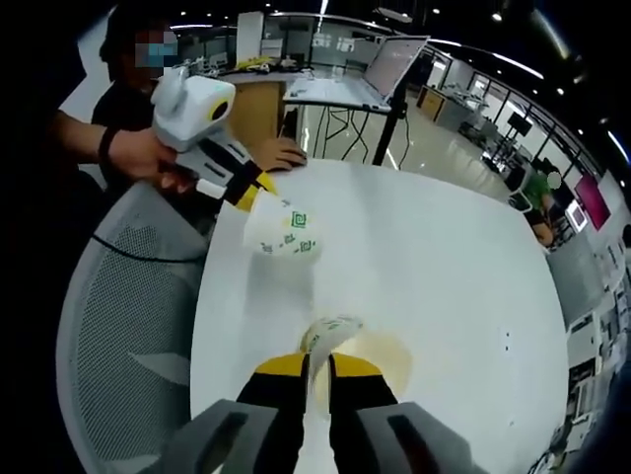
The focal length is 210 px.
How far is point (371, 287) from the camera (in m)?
0.31
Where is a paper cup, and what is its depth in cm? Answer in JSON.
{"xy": [279, 229], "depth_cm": 19.4}
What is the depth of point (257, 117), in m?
1.41
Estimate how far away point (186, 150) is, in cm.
16.1
